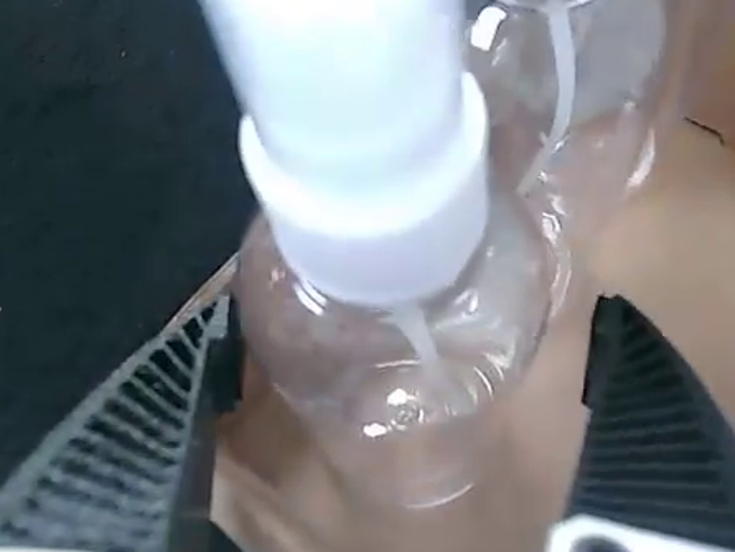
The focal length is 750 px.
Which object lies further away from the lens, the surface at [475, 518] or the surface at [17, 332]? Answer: The surface at [17, 332]
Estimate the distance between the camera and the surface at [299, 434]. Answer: 18.3 centimetres
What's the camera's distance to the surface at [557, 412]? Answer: 17.9 centimetres
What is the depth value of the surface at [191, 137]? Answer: 23.1 centimetres
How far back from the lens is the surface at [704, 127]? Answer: 20.3 centimetres
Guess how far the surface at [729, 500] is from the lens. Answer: 8.7 centimetres
